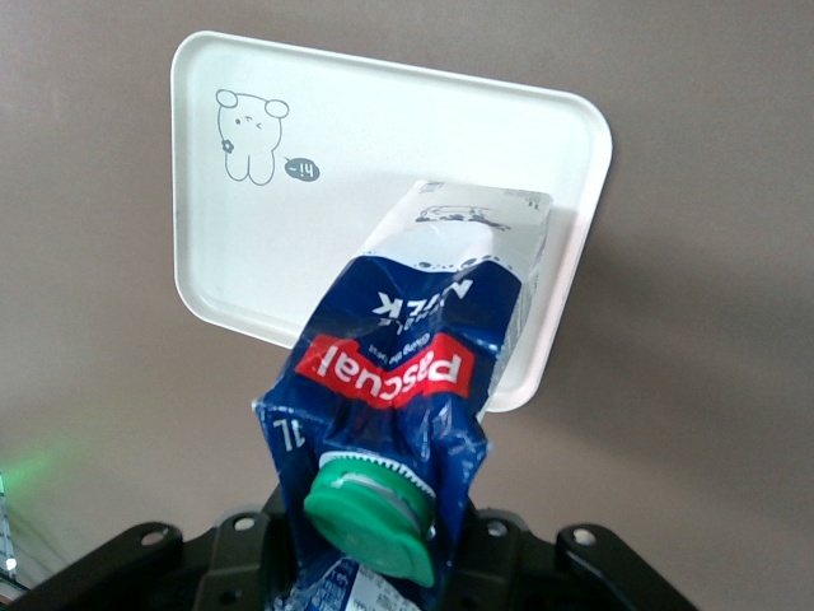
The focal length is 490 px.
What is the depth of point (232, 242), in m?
0.398
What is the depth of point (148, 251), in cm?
42.8
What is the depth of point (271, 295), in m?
0.405
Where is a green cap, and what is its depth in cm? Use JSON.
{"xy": [365, 508], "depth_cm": 11.1}
